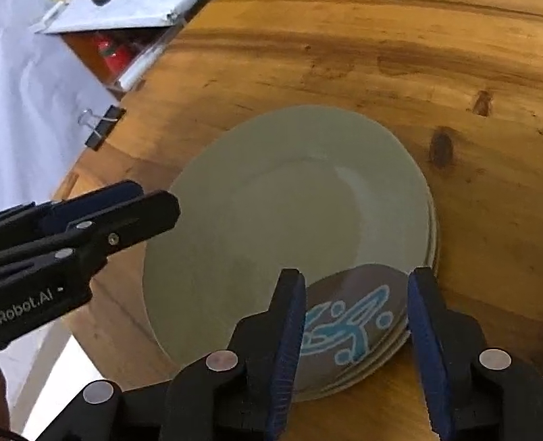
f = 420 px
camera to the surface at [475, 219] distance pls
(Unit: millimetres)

approximately 179 millimetres

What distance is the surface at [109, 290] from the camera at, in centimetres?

approximately 27.8 centimetres

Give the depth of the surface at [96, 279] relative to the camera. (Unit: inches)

approximately 11.4 inches

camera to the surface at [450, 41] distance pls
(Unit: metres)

approximately 0.236 metres

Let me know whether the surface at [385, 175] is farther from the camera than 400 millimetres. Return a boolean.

false

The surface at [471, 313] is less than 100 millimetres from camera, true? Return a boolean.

false

